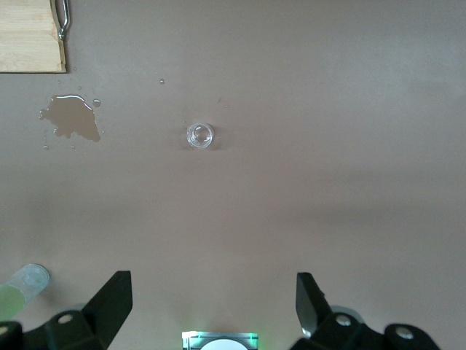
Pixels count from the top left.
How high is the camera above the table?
It's 60.8 centimeters up.

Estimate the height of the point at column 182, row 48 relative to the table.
Its height is 0.0 centimeters.

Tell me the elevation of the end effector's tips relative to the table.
I'd estimate 46.4 centimeters.

